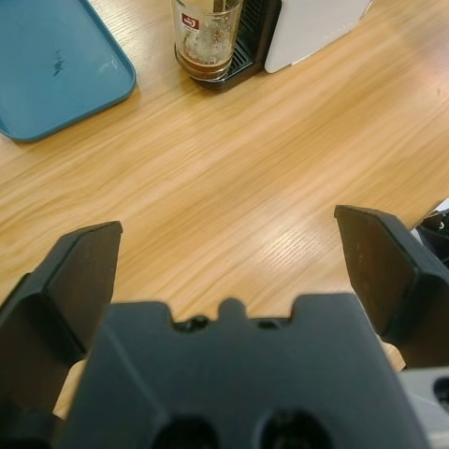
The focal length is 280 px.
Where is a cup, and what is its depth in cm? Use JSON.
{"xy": [206, 23], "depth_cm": 26.2}
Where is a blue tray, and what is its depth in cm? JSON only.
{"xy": [44, 63], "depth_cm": 33.6}
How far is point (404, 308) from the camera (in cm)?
7.8
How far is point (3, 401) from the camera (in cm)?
6.2
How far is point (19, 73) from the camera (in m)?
0.330
